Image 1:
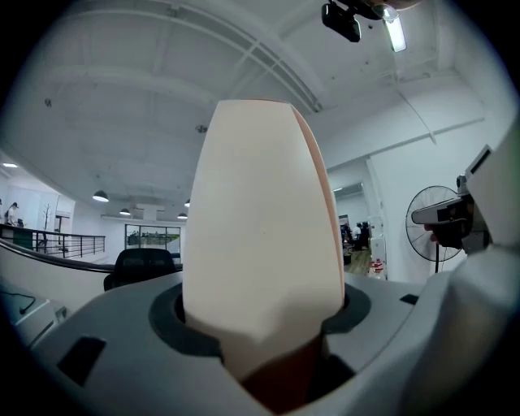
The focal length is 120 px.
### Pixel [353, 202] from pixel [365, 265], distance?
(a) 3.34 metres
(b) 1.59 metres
(a) 3.34 metres

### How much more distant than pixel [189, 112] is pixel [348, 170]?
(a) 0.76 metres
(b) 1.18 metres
(b) 1.18 metres

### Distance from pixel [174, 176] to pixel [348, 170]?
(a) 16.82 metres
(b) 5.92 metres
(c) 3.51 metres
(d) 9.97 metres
(b) 5.92 metres

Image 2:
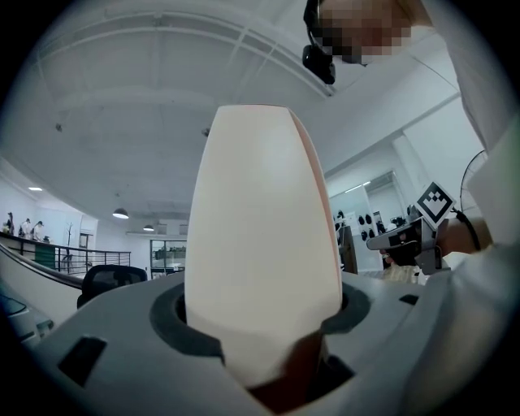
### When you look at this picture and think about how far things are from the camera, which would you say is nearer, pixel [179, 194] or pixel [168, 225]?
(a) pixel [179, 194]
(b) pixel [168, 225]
(a) pixel [179, 194]

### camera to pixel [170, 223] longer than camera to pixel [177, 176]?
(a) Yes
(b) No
(a) Yes

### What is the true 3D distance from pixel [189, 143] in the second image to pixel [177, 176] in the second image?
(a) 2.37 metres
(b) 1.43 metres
(b) 1.43 metres

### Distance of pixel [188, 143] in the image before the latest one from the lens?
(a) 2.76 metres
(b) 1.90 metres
(a) 2.76 metres

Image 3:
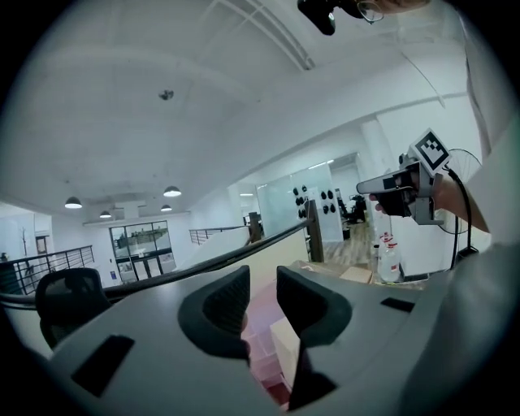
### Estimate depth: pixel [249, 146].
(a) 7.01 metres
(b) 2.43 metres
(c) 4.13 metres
(b) 2.43 metres

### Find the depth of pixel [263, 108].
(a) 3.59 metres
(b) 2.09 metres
(b) 2.09 metres

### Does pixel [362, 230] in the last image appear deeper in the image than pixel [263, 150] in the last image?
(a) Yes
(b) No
(a) Yes

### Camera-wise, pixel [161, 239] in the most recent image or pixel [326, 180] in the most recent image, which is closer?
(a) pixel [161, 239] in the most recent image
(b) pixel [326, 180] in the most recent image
(b) pixel [326, 180] in the most recent image

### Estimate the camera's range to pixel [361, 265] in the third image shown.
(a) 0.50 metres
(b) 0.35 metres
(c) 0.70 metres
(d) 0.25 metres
(c) 0.70 metres

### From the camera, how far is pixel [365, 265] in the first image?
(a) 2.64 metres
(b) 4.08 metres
(a) 2.64 metres

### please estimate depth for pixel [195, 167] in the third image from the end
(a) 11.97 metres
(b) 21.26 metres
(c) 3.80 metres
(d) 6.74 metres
(c) 3.80 metres

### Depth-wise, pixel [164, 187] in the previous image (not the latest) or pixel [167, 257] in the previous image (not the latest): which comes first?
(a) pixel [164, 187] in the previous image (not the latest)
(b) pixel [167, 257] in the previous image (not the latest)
(a) pixel [164, 187] in the previous image (not the latest)

